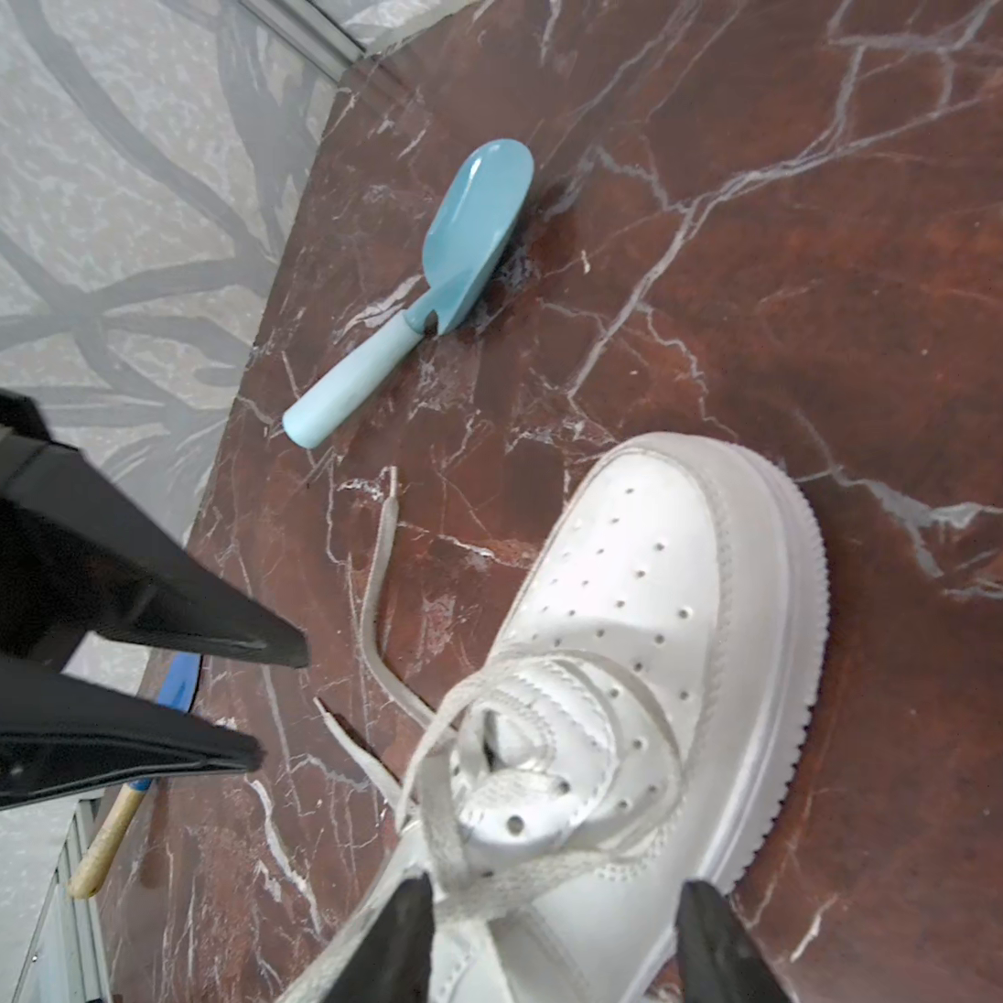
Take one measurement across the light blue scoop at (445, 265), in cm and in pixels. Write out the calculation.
True span ≈ 19.4 cm
Edge pixels: (317, 445), (528, 151)
Apparent span = √((528 - 317)² + (445 - 151)²) = 362 px
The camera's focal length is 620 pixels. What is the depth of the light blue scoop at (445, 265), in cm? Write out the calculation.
Depth = focal length · true span / apparent span = 620 · 19.4 / 362 = 33.2 cm
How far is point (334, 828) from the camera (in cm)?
31.1
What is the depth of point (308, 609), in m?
0.376
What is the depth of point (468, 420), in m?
0.302
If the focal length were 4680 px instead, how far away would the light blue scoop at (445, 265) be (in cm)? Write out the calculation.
Depth = focal length · true span / apparent span = 4680 · 19.4 / 362 = 250.8 cm
